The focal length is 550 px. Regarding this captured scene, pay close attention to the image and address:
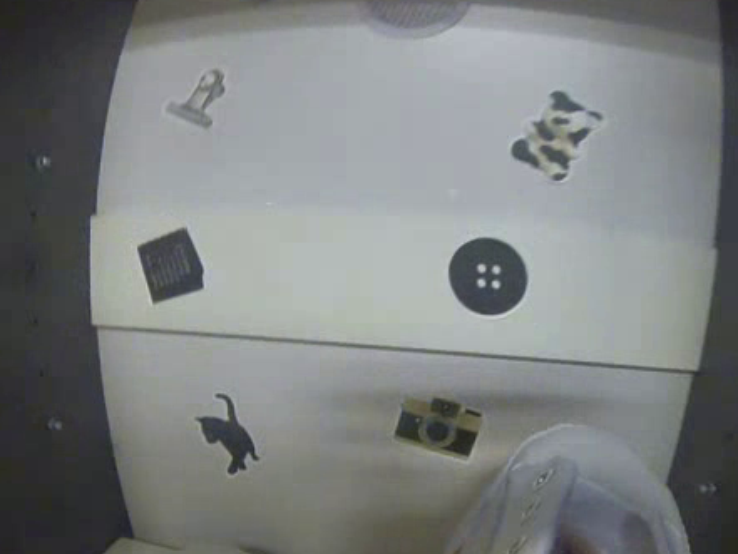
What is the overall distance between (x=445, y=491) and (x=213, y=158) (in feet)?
0.780

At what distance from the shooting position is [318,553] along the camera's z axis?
0.921ft

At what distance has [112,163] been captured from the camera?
295mm

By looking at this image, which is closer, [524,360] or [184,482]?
[524,360]

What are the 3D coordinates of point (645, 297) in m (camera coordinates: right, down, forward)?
(0.133, 0.007, 0.244)

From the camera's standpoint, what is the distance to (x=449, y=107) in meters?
0.263

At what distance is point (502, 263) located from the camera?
0.842ft

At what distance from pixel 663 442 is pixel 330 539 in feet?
0.648

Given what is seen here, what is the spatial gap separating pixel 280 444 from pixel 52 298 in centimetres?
15.7

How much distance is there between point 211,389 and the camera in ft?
0.940

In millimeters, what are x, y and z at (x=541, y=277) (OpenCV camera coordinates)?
(81, -2, 254)

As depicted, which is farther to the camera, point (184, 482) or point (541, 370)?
point (184, 482)

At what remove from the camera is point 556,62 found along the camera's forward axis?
253 mm

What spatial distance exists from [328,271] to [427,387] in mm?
82

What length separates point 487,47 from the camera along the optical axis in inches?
10.22

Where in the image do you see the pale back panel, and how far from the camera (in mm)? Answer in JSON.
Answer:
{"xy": [404, 263], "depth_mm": 265}

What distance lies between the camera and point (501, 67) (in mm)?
258
